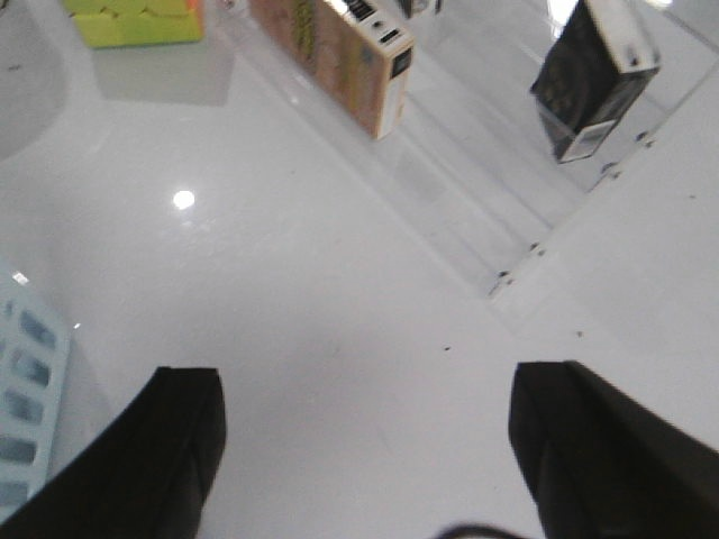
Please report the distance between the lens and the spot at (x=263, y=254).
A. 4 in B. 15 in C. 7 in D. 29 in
B
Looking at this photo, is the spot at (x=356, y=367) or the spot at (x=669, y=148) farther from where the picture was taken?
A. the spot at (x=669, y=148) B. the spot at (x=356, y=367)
A
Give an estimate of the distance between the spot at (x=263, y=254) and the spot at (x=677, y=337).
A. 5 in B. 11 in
B
